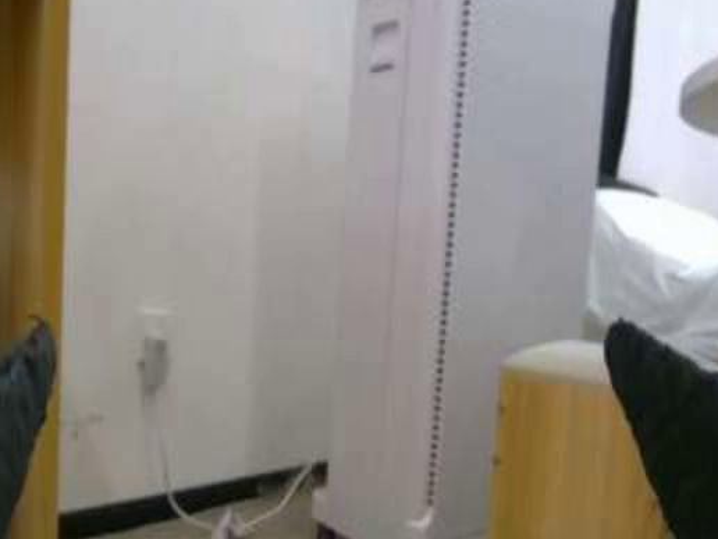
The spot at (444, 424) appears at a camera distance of 127.1 centimetres.
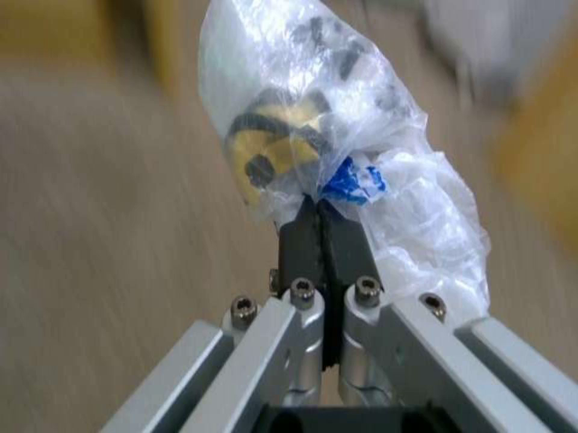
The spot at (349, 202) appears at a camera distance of 13.3 centimetres.
